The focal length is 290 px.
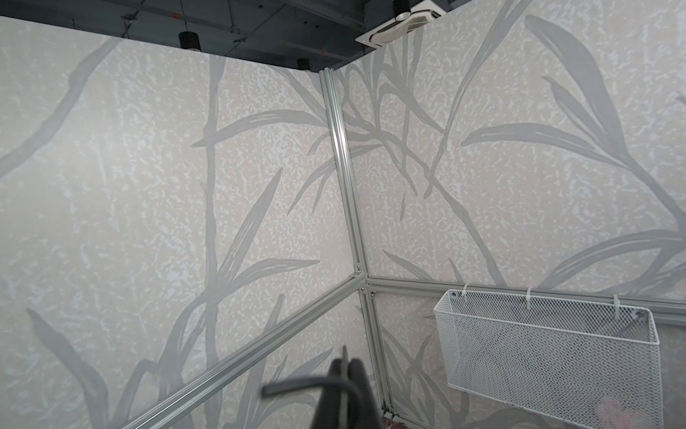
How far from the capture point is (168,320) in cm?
51.0

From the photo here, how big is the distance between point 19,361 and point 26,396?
0.139 feet

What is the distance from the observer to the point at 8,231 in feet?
1.233

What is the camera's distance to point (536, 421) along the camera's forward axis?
669 millimetres

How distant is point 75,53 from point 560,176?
2.684 ft

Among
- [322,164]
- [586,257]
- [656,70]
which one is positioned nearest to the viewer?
[656,70]

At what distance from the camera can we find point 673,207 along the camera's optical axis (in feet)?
1.508

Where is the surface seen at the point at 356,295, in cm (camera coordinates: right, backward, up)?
(4.2, -88.5, -22.6)

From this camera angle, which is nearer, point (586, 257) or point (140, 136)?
point (140, 136)

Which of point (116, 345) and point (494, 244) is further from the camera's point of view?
point (494, 244)

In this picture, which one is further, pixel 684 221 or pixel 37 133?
pixel 684 221

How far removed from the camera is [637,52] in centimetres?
44.8

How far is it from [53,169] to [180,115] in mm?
195

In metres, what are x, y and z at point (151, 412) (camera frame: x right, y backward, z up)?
(-0.291, -0.458, -0.281)

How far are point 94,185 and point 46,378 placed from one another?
0.807ft

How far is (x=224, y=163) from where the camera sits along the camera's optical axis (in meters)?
0.595

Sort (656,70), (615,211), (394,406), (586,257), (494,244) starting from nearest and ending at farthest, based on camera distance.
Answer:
1. (656,70)
2. (615,211)
3. (586,257)
4. (494,244)
5. (394,406)

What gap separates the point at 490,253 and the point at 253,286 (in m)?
0.525

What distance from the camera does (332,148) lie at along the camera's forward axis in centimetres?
83.4

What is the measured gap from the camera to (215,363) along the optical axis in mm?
565

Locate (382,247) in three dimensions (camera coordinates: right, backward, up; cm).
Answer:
(11.2, -83.7, -8.7)

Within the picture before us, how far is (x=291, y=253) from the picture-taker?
71.2 cm

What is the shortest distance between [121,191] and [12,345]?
21.7 centimetres
